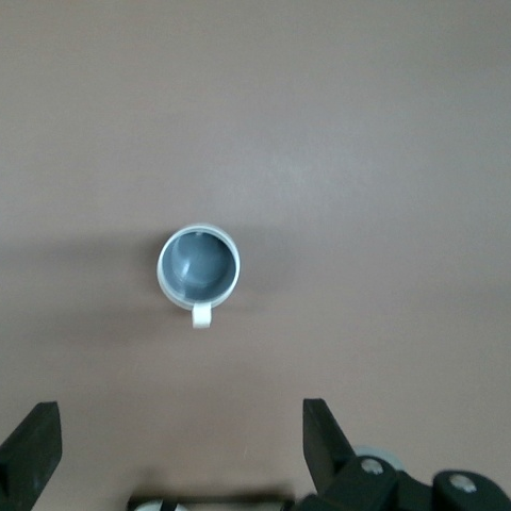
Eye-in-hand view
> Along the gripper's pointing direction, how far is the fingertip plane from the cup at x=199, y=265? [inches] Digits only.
12.9
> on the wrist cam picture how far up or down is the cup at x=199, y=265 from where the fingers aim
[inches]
up 0.5
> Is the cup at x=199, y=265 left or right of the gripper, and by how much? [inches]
right 0.1
